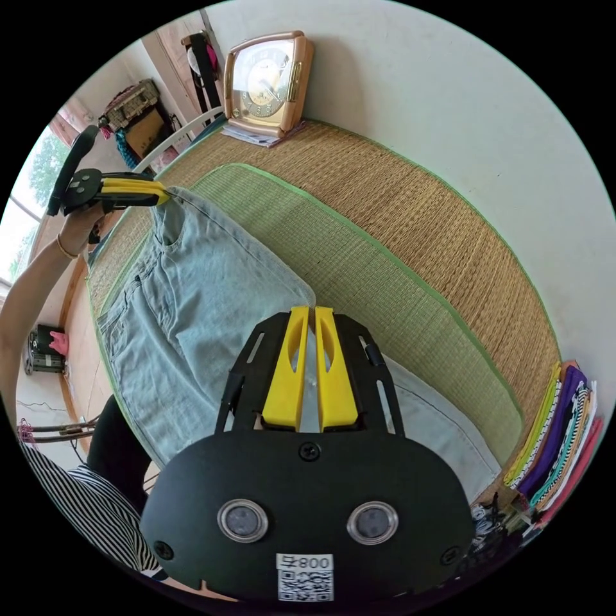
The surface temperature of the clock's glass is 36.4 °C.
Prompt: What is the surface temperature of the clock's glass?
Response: 36.4 °C

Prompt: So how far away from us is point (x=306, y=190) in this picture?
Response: Roughly 363 mm

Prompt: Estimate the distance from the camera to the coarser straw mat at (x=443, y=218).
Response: Roughly 322 mm

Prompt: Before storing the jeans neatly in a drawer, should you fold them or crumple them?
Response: Fold

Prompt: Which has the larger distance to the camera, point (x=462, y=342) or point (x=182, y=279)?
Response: Point (x=182, y=279)

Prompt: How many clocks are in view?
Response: One clock

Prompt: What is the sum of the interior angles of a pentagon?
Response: 540 degrees

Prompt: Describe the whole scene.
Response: A pair of light blue jeans is spread out on woven mats beside a pale wall, with a clock at the far end and a stack of colourful folded fabric at the right. A person in striped clothing holds a black and yellow gripper near the waist of the jeans, while another similar gripper fills the foreground. A bright window is on the left.

